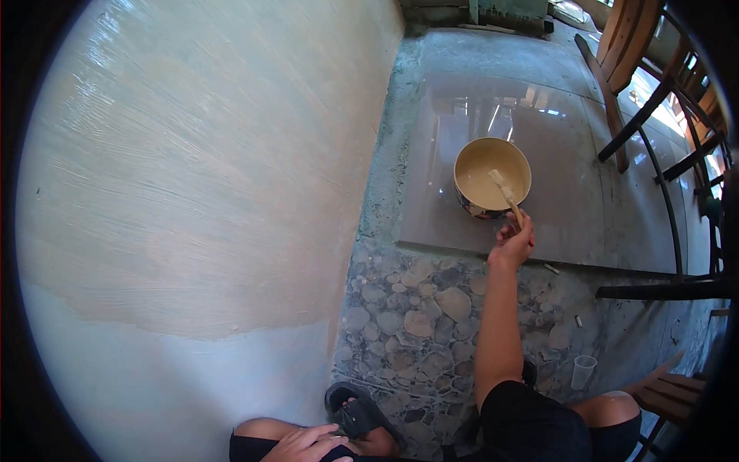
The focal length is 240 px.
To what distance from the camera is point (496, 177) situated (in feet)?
1.417

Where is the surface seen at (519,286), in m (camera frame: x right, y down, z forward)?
(0.357, 0.156, 0.506)

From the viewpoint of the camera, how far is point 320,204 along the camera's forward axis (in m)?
0.461

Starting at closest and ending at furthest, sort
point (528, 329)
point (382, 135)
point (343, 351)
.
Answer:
point (528, 329) < point (343, 351) < point (382, 135)

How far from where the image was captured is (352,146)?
557 millimetres

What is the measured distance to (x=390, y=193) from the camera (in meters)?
0.657

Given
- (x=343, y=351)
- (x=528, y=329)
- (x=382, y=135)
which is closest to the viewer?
(x=528, y=329)

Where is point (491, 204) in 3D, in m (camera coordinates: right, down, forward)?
(0.330, -0.061, 0.638)

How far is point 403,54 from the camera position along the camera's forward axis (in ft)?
2.546

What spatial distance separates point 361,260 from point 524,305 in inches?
17.61

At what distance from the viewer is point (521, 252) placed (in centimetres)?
37.8

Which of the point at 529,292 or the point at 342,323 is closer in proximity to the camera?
the point at 529,292

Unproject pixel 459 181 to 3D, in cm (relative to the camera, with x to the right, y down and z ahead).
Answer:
(22.4, -12.1, 62.2)

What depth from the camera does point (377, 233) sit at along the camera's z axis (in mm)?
637

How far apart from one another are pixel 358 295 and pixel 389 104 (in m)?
0.614

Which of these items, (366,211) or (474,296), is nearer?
(474,296)

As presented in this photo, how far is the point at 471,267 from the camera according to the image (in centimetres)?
55.8

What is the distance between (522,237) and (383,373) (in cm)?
48.4

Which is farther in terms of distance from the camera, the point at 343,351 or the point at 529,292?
the point at 343,351

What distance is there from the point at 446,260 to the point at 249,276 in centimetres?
45.3

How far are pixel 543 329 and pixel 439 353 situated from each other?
285mm

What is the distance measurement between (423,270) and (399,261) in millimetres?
65

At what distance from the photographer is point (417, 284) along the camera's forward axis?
57.8 centimetres
